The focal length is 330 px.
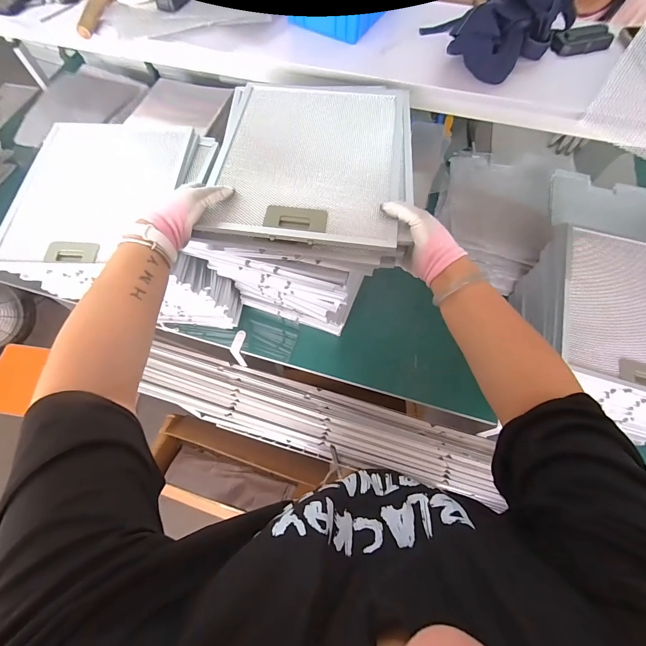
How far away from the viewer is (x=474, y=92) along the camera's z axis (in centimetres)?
61.4

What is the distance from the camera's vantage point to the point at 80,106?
1076 millimetres

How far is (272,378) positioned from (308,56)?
2.577 ft

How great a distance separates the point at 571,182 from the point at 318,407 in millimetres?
1050

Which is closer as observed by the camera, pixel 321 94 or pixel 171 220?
pixel 171 220

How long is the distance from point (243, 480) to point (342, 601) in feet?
3.228

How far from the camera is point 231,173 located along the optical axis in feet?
1.656

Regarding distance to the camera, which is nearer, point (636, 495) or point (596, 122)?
point (636, 495)

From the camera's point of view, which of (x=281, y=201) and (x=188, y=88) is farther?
(x=188, y=88)

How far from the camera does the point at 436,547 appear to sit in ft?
0.873

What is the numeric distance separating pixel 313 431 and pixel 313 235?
2.092 feet

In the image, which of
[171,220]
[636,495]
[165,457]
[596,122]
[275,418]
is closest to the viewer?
[636,495]

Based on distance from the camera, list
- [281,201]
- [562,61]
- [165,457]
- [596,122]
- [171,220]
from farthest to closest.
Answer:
[165,457], [562,61], [596,122], [281,201], [171,220]

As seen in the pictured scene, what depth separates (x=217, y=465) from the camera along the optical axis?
1.151 meters

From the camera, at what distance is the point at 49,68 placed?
1424 millimetres

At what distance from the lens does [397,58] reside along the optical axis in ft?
2.122

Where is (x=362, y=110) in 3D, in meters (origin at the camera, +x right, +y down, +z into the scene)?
(0.067, -0.357, 0.562)

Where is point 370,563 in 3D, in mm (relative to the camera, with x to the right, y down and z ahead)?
(39, 200, 277)

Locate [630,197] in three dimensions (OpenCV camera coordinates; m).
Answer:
(0.905, -0.369, 0.985)

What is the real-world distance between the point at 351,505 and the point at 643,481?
238 millimetres

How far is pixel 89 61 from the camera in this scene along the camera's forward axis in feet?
3.956

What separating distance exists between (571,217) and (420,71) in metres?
0.722

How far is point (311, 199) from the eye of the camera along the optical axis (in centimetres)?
48.6
